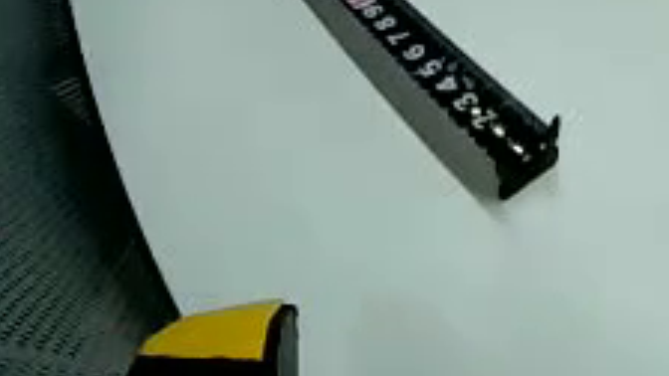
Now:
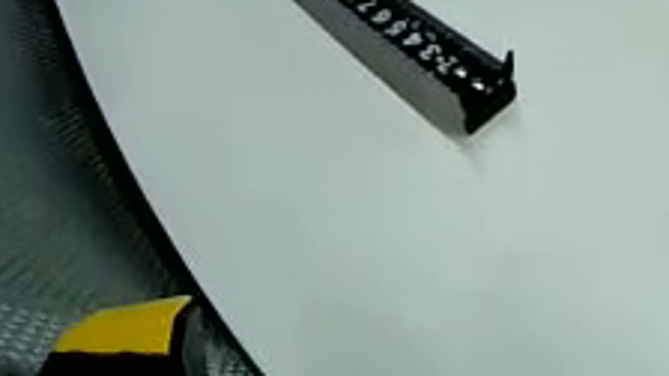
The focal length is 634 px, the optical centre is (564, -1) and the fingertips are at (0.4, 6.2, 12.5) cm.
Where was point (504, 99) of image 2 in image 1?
[543, 166]
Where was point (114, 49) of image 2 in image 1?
[127, 53]
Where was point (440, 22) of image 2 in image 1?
[479, 69]
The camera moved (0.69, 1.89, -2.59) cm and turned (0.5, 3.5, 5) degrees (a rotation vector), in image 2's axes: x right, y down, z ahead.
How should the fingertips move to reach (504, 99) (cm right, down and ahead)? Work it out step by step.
Same point in image 1: (543, 166)
Lens distortion: small
Without the rotation = (543, 166) rotated by (-0.5, -3.5, -5) degrees = (519, 175)
Parallax in y = 175 - 99 = 76 px
Pixels from centre = 175 - (-1) = 176 px
Depth = (focal length × move down - pixels from centre × move ahead) / parallax = (634 × 1.89 - 176 × (-2.59)) / 76 = (1198.26 - (-455.84)) / 76 = 1654.1 / 76 = 21.8 cm
Right of the camera = (x - centre x) × depth / focal length = (504 - 564) × 21.8 / 634 = -2.1 cm
Down from the camera = (y - centre y) × depth / focal length = (99 - (-1)) × 21.8 / 634 = 3.4 cm
From the fingertips = (right, down, depth) - fingertips = (-2.1, 3.4, 21.8) - (0.4, 6.2, 12.5) = (-2.5, -2.8, 9.3) cm
Between the fingers? no
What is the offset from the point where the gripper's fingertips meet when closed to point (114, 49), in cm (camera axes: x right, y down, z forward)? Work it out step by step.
Same point in image 1: (127, 53)
Lens distortion: too large to triangulate
Estimated depth ≈ 24.4 cm
Right of the camera ≈ -21.2 cm
Down from the camera ≈ 2.4 cm
From the fingertips = (right, down, depth) - fingertips = (-21.2, 2.4, 24.4) - (0.4, 6.2, 12.5) = (-21.6, -3.8, 11.9) cm
Between the fingers? no
